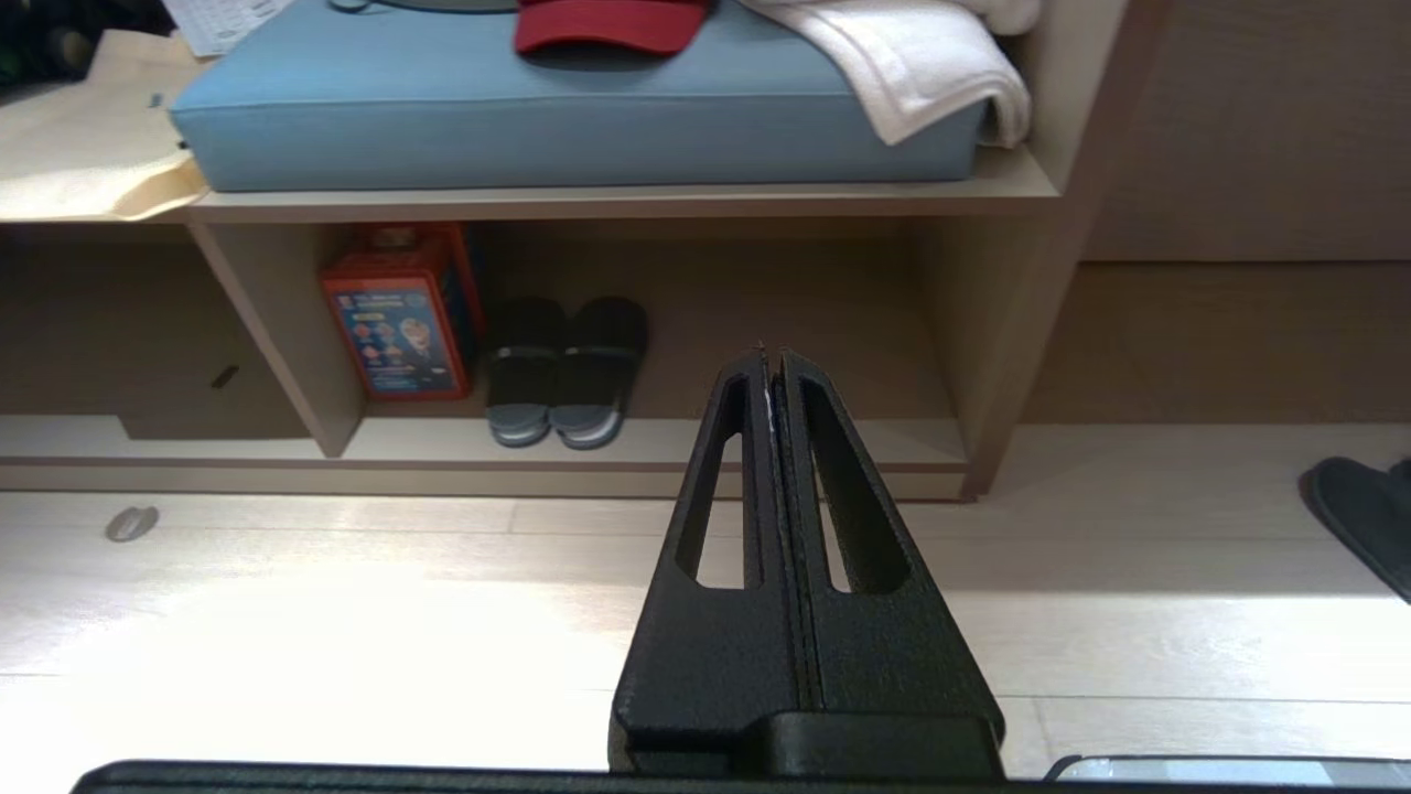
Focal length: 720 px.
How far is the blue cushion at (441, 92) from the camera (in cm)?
62.5
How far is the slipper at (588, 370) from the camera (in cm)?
98.5
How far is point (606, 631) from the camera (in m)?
0.808
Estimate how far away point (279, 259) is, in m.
0.772
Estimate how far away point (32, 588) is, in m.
0.861
